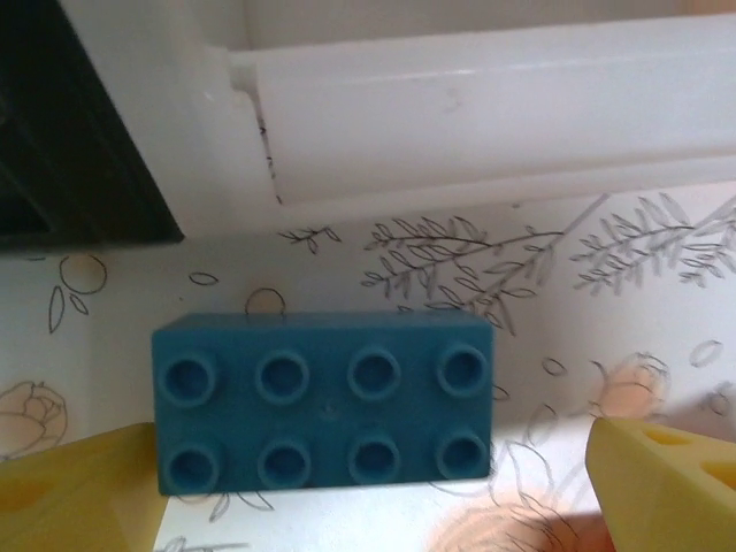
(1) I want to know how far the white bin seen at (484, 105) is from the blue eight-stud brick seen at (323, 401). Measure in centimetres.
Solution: About 5.6 centimetres apart.
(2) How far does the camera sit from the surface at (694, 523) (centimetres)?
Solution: Somewhere near 6.4 centimetres.
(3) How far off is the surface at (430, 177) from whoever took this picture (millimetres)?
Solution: Estimated at 68 millimetres.
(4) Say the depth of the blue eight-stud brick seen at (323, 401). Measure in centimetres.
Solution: About 8.1 centimetres from the camera.
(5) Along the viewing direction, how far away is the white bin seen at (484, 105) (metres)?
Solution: Depth: 0.060 metres.
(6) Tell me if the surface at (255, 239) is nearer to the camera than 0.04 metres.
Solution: no
